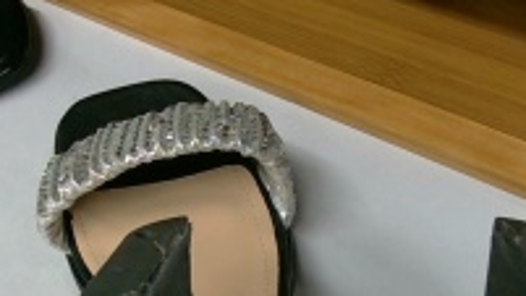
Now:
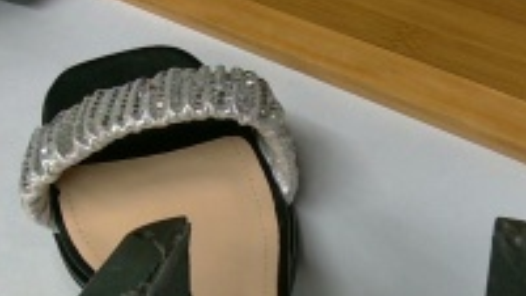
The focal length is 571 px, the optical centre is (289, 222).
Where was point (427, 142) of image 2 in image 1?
[414, 170]
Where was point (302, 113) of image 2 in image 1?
[299, 145]
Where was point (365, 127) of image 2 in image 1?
[356, 156]
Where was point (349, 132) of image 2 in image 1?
[342, 160]
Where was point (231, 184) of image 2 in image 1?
[233, 209]
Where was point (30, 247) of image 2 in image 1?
[43, 268]
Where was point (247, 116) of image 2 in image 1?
[249, 148]
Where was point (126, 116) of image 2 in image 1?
[139, 148]
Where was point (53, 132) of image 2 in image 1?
[69, 161]
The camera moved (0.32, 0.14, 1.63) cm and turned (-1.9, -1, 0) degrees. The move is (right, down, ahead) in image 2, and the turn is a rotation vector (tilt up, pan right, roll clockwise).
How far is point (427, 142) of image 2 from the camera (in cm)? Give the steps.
Match in image 1: (414, 170)
Lens distortion: small
With the camera's turn undone = (414, 170) rotated by (1.9, 1, 0) degrees = (425, 151)
Disparity in y = 151 - 142 = 9 px, too small to triangulate
Estimated depth ≈ 22.1 cm
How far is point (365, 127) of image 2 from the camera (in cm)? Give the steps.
Match in image 1: (356, 156)
Lens distortion: small
With the camera's turn undone = (356, 156) rotated by (1.9, 1, 0) degrees = (366, 137)
Disparity in y = 137 - 127 = 10 px
Pixels from centre = 137 - 222 = -85 px
Depth = (focal length · move down - pixels from centre · move ahead) / disparity = (571 · 0.14 - (-85) · 1.63) / 10 = (79.94 - (-138.55)) / 10 = 218.49 / 10 = 21.8 cm
